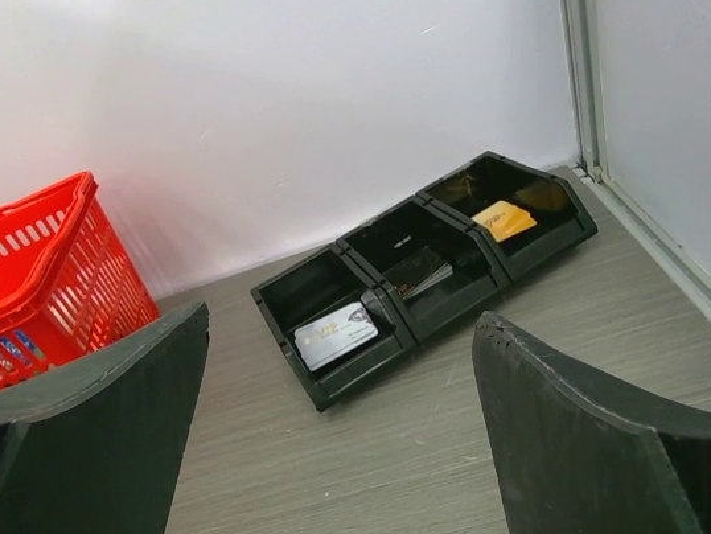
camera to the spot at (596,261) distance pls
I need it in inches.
22 in
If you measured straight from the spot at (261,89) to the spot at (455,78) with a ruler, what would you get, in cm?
26 cm
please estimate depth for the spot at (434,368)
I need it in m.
0.53 m
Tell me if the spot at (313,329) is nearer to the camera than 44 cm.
nope
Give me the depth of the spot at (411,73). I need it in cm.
69 cm
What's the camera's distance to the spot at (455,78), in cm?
70 cm
